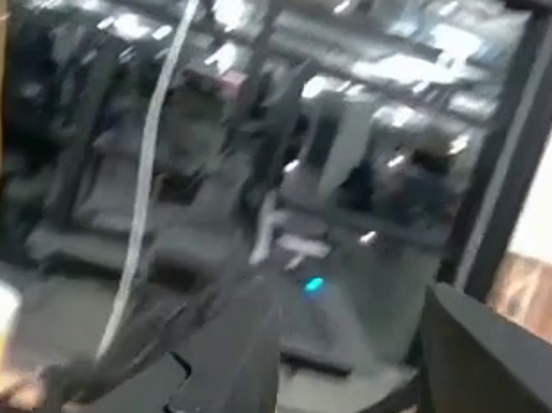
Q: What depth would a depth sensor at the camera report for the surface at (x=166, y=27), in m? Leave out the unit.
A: 3.41
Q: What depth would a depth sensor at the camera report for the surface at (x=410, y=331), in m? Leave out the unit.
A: 3.86
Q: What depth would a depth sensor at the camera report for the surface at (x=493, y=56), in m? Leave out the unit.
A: 3.61
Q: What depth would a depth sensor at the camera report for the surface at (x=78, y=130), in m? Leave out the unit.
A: 1.23
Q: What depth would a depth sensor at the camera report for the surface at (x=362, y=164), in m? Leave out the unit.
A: 3.72
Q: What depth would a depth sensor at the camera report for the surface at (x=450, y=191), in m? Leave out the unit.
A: 3.81
